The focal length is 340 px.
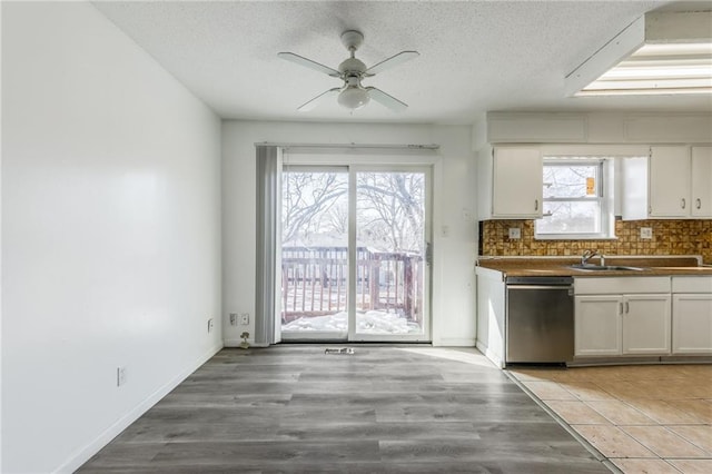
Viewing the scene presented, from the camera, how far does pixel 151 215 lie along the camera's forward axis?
2422 millimetres

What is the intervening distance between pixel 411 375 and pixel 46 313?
253 centimetres

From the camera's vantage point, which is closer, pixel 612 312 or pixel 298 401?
pixel 298 401

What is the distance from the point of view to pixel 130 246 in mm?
2191

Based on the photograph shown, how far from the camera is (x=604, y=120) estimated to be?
3.39 meters

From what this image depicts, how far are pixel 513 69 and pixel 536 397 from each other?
247 cm

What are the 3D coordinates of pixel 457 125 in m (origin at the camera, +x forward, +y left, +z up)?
(3.79, -1.13, 1.24)

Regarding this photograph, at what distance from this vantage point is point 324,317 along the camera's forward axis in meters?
3.92

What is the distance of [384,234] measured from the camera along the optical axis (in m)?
3.88

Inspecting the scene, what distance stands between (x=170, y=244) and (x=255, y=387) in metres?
1.32

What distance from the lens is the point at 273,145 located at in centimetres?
368

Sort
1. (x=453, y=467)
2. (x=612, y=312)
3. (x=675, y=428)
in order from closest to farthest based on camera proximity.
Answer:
(x=453, y=467)
(x=675, y=428)
(x=612, y=312)

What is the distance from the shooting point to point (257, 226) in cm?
370

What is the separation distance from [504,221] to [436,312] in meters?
1.23

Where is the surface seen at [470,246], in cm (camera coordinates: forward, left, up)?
(380, -127, -11)

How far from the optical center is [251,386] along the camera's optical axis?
9.05 feet

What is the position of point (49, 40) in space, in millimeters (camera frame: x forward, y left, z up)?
(1594, 1430, 916)

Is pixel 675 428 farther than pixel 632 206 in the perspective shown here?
No

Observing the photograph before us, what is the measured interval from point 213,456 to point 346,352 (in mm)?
1800

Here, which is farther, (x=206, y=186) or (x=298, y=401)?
(x=206, y=186)

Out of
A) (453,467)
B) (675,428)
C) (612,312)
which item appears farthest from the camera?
(612,312)

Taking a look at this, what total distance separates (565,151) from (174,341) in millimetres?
3997

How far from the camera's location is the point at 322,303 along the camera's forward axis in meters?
3.91
